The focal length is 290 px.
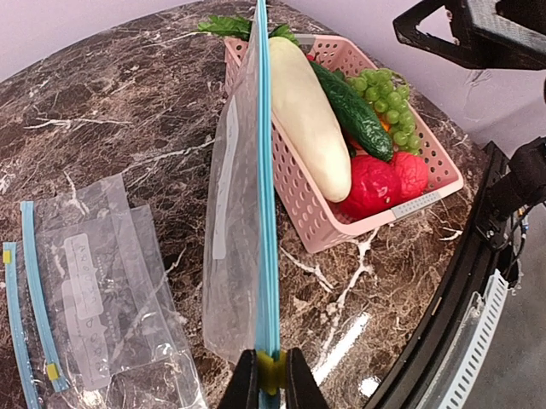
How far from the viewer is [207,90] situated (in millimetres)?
395

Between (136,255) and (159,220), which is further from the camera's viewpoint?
(159,220)

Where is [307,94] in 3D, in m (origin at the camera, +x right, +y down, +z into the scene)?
(0.040, -0.106, 0.263)

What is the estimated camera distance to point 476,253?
355 millimetres

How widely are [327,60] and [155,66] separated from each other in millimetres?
275

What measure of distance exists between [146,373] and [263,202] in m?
0.21

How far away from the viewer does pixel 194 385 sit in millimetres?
217

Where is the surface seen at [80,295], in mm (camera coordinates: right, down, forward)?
(-175, 85, 230)

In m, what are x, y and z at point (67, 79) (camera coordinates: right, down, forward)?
(-0.313, -0.199, 0.360)

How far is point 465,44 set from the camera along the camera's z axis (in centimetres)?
14.7

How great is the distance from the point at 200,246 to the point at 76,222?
0.454ft

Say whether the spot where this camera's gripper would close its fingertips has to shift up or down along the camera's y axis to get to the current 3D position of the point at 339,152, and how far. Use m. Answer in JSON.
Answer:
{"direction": "up", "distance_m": 0.103}

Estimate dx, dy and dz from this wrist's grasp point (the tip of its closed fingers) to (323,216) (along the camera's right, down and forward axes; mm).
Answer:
(47, -45, 152)

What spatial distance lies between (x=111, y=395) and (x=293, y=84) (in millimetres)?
333

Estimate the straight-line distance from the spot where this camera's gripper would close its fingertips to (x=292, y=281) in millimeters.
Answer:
196

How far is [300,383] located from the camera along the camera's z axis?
0.07 m

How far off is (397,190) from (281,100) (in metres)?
0.15

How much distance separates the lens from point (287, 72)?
0.27 meters

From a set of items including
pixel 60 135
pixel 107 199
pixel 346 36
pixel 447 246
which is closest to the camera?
pixel 107 199

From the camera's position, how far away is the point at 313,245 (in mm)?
284

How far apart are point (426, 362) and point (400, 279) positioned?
0.10 m

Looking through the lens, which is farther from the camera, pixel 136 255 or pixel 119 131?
pixel 119 131

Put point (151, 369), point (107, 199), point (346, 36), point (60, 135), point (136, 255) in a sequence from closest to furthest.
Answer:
point (151, 369), point (136, 255), point (107, 199), point (60, 135), point (346, 36)

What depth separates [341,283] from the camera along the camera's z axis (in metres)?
0.29

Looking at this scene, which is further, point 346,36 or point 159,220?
point 346,36

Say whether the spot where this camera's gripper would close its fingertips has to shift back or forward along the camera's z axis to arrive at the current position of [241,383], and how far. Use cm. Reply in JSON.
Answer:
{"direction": "back", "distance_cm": 2.3}

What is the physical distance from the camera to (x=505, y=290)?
13.04 inches
